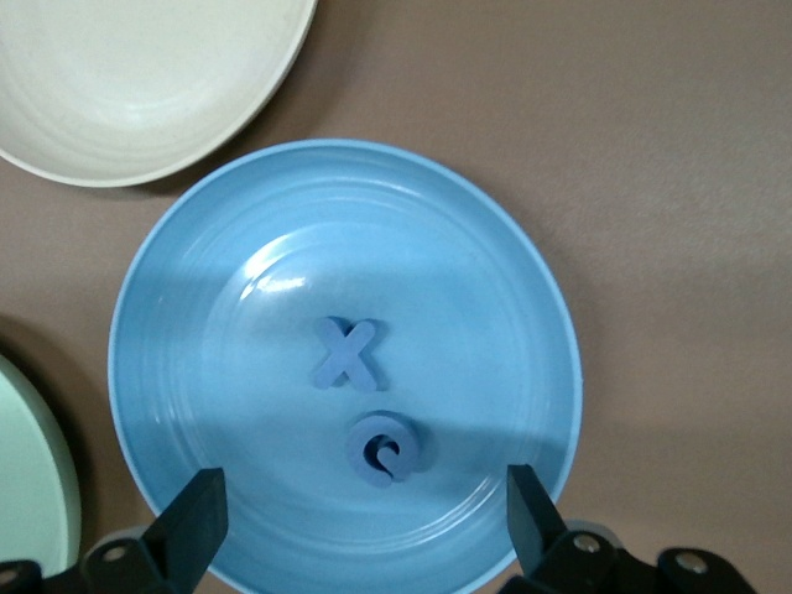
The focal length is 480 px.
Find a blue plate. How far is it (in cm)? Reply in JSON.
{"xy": [187, 373], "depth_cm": 21.7}
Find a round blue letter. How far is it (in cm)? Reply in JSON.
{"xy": [386, 449], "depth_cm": 20.5}
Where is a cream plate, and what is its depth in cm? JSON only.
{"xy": [137, 74], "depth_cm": 21.6}
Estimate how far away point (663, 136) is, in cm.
18.4
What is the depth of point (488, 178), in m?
0.196
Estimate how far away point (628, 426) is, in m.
0.196
